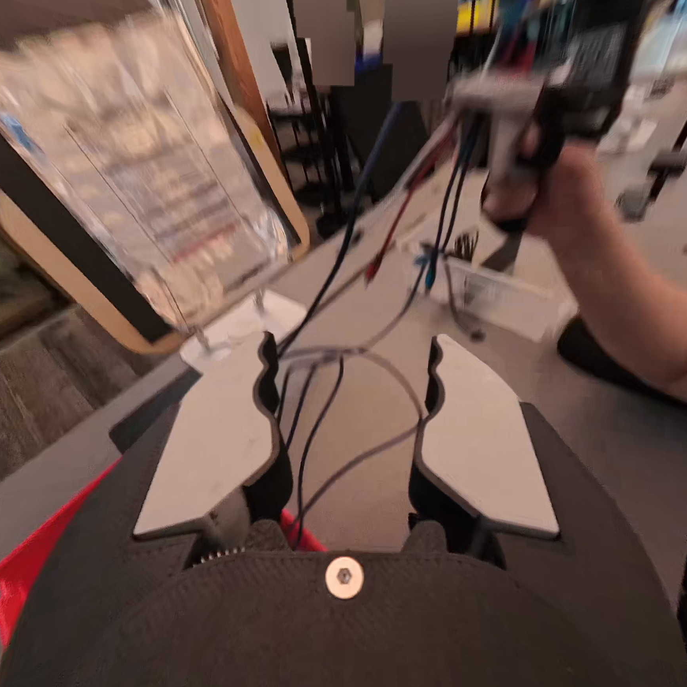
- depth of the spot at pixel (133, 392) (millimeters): 586
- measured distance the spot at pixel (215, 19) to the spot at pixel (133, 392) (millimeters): 2957
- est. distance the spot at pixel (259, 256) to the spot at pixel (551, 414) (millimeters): 480
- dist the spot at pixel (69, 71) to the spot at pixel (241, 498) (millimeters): 512
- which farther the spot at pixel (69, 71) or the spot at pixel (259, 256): spot at pixel (259, 256)
